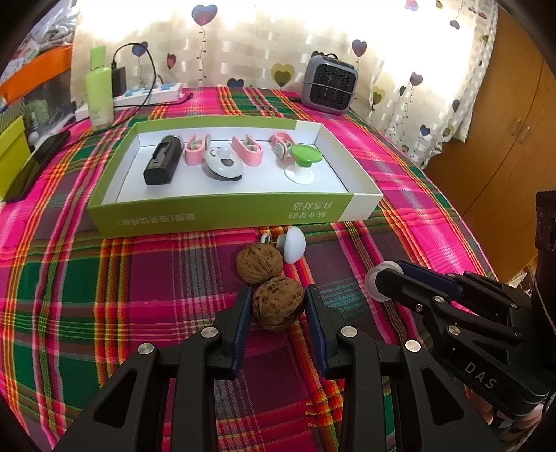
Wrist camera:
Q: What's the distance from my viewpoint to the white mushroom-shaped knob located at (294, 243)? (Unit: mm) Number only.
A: 139
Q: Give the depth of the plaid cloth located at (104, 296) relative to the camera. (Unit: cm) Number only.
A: 10.6
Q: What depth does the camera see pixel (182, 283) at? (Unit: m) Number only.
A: 0.128
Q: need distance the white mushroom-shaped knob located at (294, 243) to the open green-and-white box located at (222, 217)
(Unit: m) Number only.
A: 0.053
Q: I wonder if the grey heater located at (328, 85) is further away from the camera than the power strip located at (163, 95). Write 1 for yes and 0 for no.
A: 1
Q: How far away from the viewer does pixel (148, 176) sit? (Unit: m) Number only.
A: 0.165
